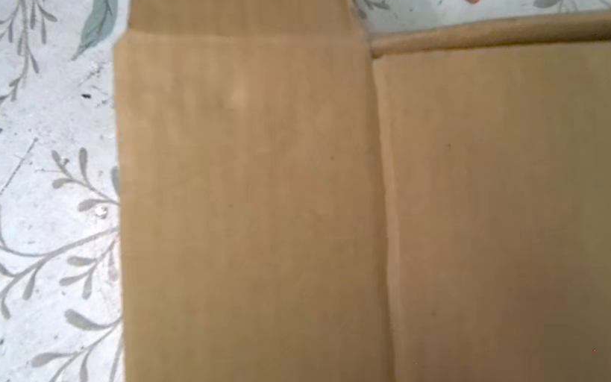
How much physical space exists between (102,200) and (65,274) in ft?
0.08

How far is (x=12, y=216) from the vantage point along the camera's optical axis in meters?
0.16

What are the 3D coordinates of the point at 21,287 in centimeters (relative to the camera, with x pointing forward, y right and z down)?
(15.6, -8.4, 2.6)

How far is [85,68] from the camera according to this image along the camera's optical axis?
154mm

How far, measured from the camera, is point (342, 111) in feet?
0.31

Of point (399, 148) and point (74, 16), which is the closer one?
point (399, 148)

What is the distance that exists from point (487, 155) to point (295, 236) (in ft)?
0.14

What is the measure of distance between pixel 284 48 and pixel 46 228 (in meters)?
0.10

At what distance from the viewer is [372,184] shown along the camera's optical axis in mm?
96

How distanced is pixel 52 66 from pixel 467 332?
13.6cm

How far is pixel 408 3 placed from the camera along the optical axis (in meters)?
0.15

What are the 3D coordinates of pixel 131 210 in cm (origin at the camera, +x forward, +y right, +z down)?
(9.1, -3.1, 0.3)

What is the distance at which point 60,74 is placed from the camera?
0.15 metres

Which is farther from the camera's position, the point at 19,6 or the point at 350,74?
the point at 19,6

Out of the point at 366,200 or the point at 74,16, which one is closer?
the point at 366,200

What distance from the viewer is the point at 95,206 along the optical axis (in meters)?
0.15

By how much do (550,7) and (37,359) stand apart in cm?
18.2

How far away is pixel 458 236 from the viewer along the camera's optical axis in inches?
3.84

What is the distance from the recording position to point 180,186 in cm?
9.2

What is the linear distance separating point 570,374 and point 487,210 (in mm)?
34

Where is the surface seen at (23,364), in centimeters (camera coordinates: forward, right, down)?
(15.6, -8.2, 4.7)
